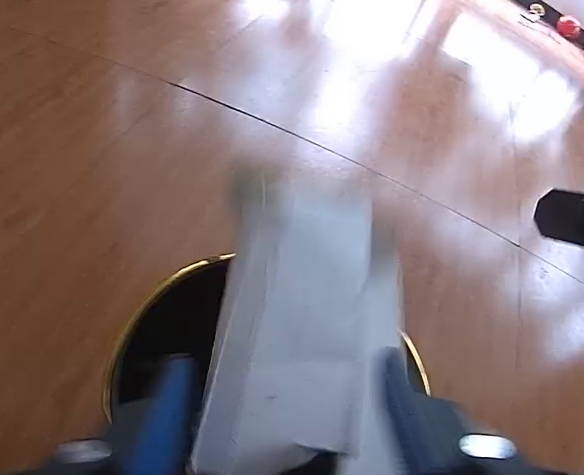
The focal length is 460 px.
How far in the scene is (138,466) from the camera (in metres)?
0.075

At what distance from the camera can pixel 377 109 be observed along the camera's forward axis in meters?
1.035

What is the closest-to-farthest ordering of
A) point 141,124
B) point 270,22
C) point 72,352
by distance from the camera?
1. point 72,352
2. point 141,124
3. point 270,22

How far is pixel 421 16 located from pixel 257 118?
1097 millimetres

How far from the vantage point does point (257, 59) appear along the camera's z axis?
1033 millimetres

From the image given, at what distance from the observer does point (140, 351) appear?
0.312 m

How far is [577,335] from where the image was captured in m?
0.773

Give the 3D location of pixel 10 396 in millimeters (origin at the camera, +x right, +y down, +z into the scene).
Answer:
(-340, 192, 453)

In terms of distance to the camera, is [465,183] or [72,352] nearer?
[72,352]

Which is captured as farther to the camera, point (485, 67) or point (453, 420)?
point (485, 67)

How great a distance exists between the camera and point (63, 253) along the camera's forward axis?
592 millimetres

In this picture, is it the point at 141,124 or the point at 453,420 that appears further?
the point at 141,124

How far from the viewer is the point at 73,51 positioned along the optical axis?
2.920 ft

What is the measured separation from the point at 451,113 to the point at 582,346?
0.678 meters

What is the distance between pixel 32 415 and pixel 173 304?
0.293 meters

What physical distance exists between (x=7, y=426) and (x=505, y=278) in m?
0.844

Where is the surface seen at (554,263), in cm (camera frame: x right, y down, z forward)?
(57.3, 5.4, 88.3)

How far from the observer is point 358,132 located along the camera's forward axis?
0.950 m

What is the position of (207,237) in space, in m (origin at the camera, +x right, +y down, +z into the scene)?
(-0.126, 0.000, 0.681)

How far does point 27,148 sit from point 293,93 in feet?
1.865

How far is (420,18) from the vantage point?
5.102 feet

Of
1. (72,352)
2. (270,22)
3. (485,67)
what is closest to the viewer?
(72,352)

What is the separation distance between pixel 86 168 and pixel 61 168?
43 mm
